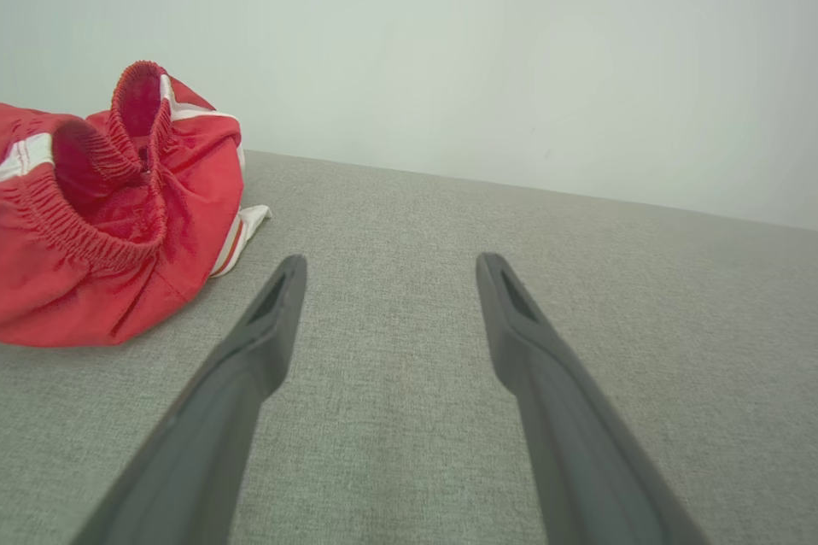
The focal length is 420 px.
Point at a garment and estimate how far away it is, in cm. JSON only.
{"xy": [38, 223], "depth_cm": 18.0}
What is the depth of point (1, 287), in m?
0.183
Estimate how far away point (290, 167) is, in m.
0.444
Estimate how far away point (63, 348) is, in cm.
22.1
